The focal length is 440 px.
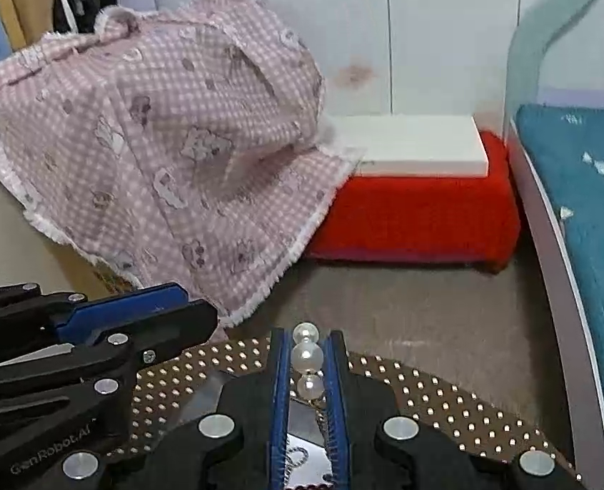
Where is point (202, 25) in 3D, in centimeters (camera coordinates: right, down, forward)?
(-22.9, -50.3, 90.3)

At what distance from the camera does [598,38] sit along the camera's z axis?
102.2cm

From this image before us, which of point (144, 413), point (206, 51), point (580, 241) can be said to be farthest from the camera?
point (206, 51)

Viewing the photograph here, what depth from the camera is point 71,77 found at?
2.279ft

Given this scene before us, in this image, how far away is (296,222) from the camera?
117.5 centimetres

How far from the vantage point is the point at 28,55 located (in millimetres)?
824

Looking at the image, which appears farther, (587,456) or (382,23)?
(382,23)

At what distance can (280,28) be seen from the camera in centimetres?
102.4

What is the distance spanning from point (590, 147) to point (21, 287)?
4.195 feet

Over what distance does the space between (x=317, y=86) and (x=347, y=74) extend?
0.291m

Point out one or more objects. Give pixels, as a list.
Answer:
- pearl strand (308, 358)

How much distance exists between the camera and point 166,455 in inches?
2.65

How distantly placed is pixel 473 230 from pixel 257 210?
0.608 m

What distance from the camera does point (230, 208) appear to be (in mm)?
1049

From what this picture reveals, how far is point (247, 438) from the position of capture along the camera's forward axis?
78 millimetres

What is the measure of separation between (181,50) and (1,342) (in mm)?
816

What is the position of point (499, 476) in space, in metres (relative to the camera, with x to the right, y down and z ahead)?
(0.035, 0.042, 0.066)

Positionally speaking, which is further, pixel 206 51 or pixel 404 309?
pixel 404 309
